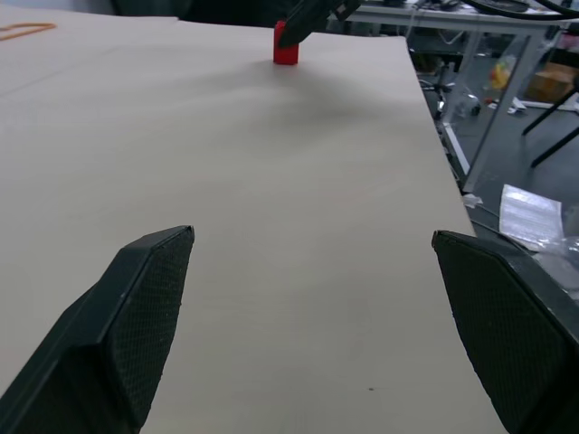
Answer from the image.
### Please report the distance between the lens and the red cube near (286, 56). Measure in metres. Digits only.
0.434

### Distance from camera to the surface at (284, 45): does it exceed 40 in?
No.

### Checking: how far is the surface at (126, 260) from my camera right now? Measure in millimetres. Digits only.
72

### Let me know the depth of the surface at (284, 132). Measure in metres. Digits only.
0.289

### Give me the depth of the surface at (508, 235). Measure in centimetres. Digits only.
130.0

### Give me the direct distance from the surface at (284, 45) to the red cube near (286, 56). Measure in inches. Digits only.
0.6

